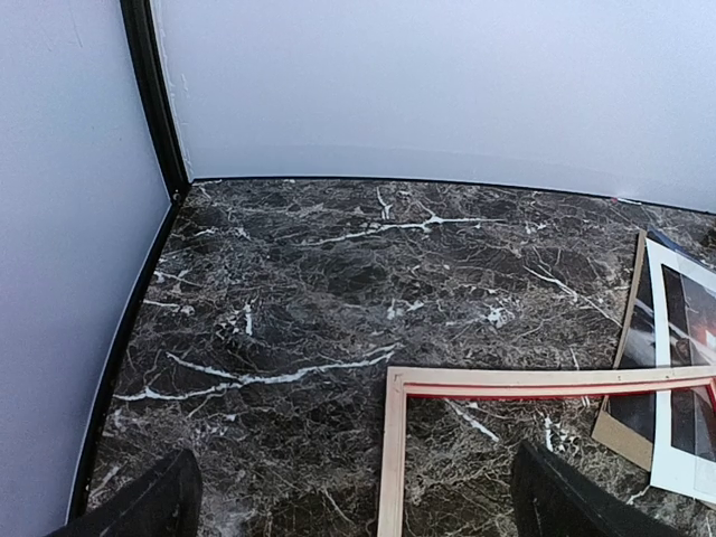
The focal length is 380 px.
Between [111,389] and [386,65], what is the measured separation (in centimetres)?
50.3

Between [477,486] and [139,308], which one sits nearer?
[477,486]

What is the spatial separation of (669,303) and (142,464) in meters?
0.659

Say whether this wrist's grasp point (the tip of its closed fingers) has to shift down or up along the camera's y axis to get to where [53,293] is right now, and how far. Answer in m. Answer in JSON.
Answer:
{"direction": "up", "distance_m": 0.031}

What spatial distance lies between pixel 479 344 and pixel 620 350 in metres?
0.183

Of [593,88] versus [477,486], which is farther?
[593,88]

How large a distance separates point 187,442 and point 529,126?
59.9cm

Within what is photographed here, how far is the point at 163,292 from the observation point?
1.335 ft

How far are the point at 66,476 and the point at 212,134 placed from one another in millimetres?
483

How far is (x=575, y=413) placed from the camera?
318 mm

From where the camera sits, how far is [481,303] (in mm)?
409

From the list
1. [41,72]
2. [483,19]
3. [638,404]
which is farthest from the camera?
[483,19]

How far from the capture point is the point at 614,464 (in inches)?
10.93

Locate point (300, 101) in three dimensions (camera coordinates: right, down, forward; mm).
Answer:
(-66, -232, 492)

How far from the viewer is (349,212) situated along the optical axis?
0.505 metres

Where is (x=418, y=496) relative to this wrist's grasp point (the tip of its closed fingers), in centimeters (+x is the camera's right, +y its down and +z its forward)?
(5.5, 13.1, 18.1)

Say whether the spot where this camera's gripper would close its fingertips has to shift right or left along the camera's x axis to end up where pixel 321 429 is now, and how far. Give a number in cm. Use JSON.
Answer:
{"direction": "left", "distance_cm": 2.6}

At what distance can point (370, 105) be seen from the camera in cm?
49.7

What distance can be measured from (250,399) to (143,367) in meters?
0.119

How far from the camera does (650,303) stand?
407mm

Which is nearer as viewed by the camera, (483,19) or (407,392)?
(407,392)

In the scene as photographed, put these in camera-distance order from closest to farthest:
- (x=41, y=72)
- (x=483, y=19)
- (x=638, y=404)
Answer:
(x=41, y=72) → (x=638, y=404) → (x=483, y=19)

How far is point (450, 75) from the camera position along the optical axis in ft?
1.513

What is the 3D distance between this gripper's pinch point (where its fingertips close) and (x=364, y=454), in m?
0.230

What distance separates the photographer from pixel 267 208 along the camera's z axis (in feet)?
1.663

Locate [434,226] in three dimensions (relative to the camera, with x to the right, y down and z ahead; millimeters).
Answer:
(113, -57, 493)

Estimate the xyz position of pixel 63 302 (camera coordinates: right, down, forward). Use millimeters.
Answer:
(-281, 32, 306)
